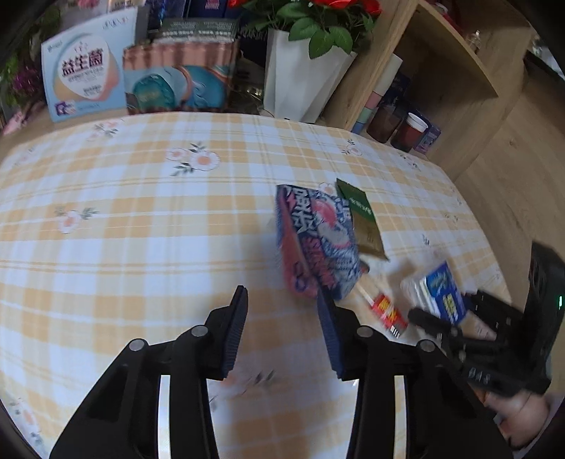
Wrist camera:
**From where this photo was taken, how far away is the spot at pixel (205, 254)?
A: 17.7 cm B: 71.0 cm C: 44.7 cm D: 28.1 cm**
A

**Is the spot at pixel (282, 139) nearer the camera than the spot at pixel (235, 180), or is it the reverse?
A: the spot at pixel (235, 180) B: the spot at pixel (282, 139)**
A

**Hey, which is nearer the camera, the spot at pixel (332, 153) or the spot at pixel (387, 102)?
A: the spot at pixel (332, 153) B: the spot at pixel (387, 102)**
A

